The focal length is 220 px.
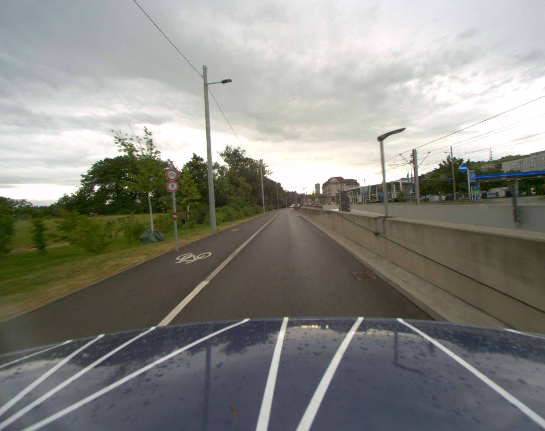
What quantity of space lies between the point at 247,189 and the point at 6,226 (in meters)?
39.4

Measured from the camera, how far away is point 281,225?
18.1 meters

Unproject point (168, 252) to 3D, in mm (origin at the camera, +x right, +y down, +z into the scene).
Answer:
(-3861, 1380, 8625)

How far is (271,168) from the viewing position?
79.0 meters

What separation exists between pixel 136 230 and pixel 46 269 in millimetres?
5607

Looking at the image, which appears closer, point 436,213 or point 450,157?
point 436,213

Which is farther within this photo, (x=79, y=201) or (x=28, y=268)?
(x=79, y=201)

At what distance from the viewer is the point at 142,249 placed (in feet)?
33.0

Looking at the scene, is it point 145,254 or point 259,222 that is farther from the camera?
point 259,222

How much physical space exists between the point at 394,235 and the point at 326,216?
8.53 meters

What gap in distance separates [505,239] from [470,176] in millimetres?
44266

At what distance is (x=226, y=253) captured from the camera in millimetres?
8108

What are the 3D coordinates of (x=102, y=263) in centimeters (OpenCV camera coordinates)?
(-547, 154, 760)

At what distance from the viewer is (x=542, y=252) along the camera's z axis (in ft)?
30.9

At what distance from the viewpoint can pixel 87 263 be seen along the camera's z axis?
7.88 m

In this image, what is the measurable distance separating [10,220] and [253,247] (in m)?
10.3

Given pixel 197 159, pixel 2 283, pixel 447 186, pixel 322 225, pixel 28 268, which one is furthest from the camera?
pixel 447 186

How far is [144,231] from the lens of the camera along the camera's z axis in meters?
13.1

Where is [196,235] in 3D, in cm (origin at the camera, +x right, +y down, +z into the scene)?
(-454, 115, 1371)

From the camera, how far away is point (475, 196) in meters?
41.5

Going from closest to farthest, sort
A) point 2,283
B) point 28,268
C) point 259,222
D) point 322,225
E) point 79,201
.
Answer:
point 2,283, point 28,268, point 322,225, point 259,222, point 79,201

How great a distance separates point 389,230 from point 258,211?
40.2 meters

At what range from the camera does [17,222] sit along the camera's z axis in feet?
33.8
